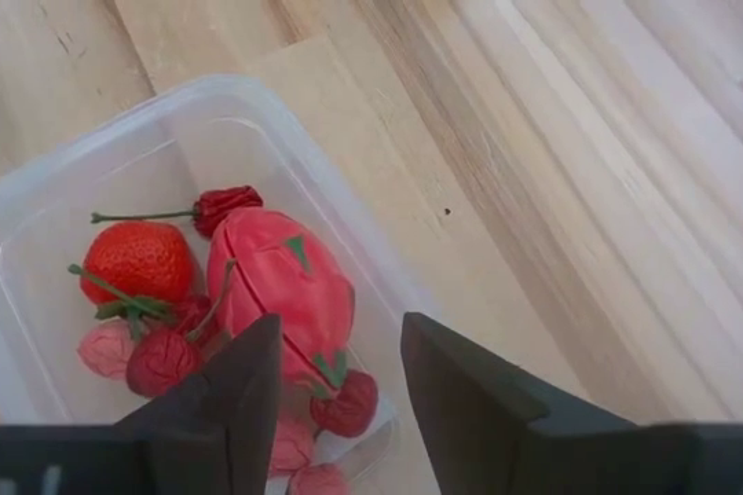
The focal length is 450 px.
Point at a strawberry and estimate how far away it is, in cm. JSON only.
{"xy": [341, 414], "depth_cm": 15.7}
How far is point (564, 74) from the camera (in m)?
0.230
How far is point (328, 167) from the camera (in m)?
0.210
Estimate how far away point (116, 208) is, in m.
0.199
